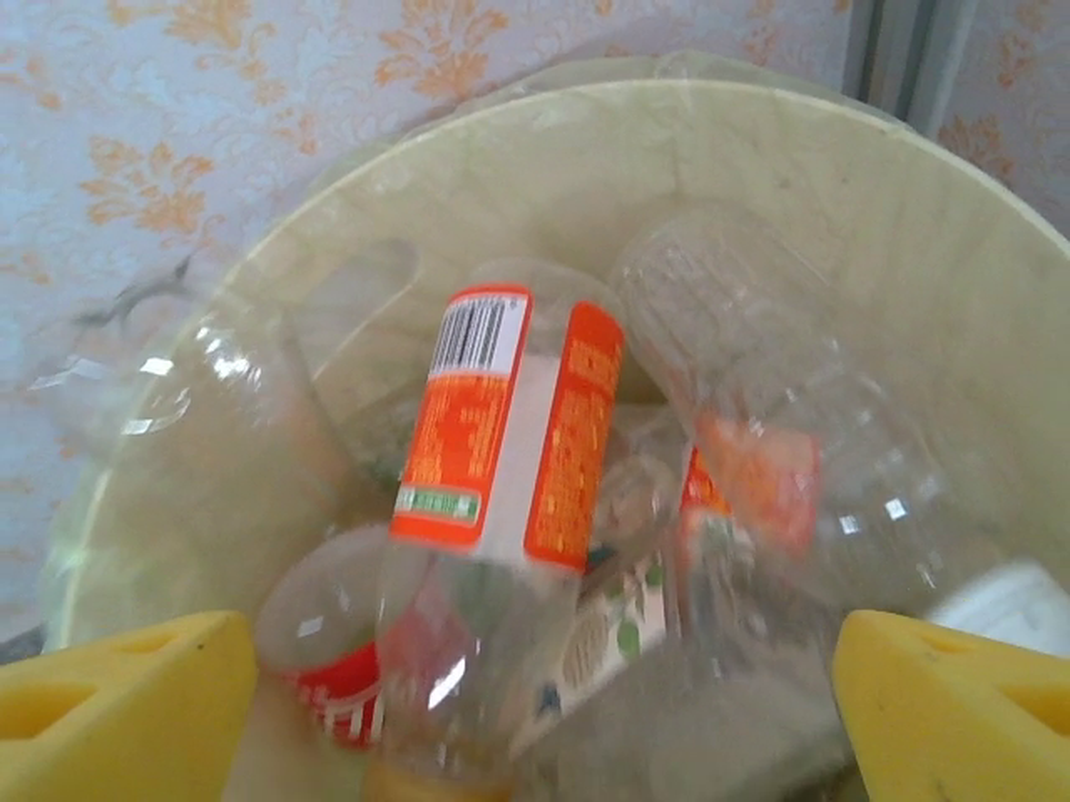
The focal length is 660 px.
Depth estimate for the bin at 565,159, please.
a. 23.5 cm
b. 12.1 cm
a

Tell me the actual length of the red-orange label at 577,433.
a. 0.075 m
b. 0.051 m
a

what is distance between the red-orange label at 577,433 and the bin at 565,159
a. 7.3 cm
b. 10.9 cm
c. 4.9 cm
b

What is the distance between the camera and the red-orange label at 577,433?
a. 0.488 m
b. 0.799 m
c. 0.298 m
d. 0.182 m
d

